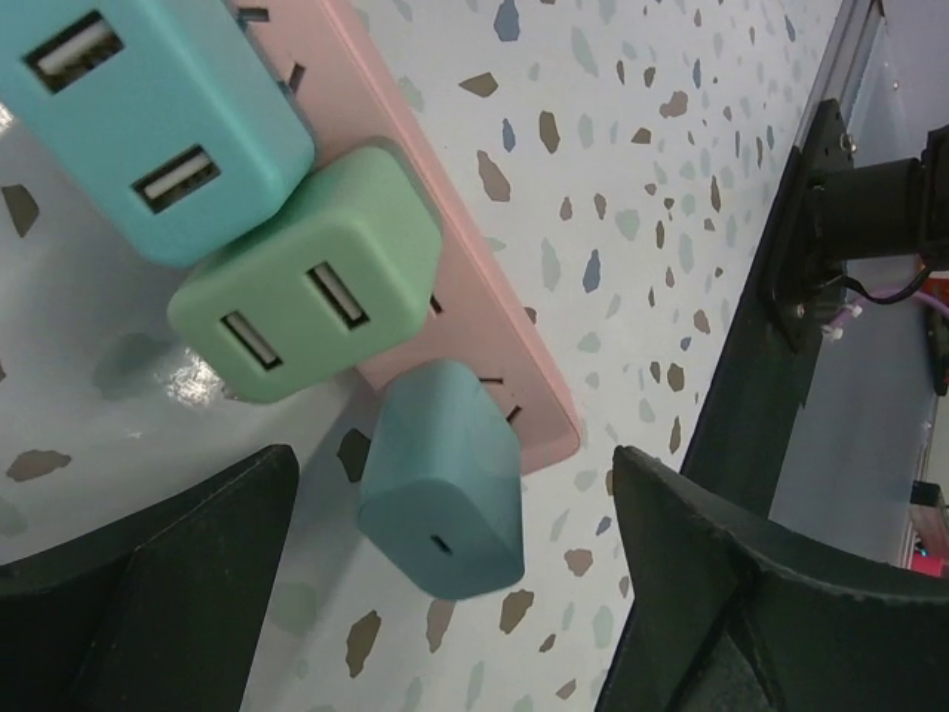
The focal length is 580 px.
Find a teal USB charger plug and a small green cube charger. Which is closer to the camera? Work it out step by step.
Teal USB charger plug: pixel (439, 496), depth ~ 11.3 cm
Small green cube charger: pixel (323, 288), depth ~ 8.9 cm
Depths: 8.9 < 11.3
Closer: small green cube charger
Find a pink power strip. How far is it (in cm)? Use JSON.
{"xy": [318, 45], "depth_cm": 10.3}
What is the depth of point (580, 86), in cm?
24.1
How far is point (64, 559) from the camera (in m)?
0.078
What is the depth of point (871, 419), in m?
0.562
